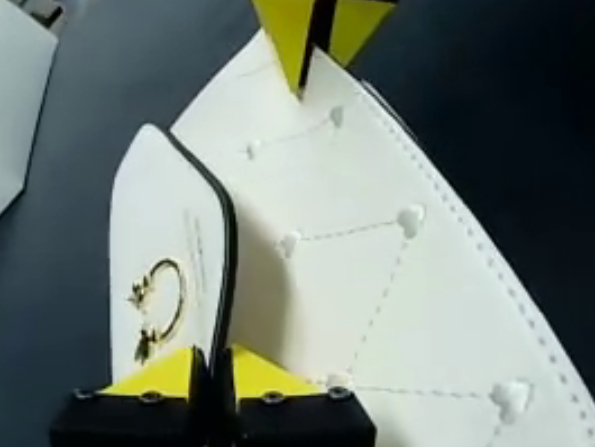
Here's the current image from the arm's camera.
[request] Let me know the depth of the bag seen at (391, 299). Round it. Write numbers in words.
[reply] Eleven centimetres.
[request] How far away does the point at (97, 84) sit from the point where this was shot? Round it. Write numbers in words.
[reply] Forty-six centimetres.
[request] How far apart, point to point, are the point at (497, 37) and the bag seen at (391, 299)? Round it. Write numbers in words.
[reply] Fifteen centimetres.
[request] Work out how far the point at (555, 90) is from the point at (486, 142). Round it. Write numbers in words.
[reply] Four centimetres.
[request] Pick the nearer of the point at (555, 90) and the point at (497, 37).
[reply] The point at (555, 90).
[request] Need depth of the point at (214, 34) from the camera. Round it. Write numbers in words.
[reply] Thirty-five centimetres.
